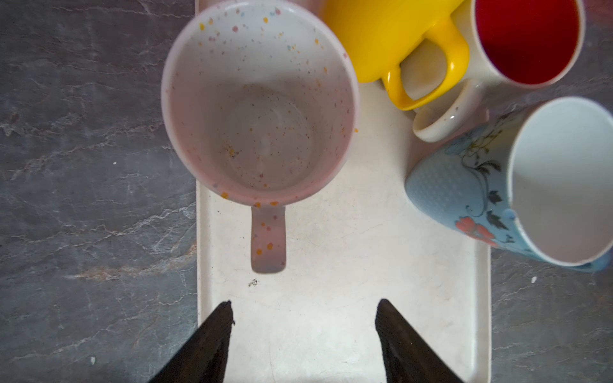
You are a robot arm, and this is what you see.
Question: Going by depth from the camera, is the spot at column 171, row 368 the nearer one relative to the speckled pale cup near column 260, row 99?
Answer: yes

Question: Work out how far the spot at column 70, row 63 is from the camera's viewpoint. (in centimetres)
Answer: I'd estimate 17.3 cm.

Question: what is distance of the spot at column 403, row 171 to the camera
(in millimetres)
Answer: Roughly 210 mm.

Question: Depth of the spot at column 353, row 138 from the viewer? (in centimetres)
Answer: Estimated at 10.4 cm.

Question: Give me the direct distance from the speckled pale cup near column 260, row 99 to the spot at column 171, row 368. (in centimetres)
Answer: That's roughly 16.8 cm.

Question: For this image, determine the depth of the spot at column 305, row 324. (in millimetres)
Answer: Looks like 196 mm.

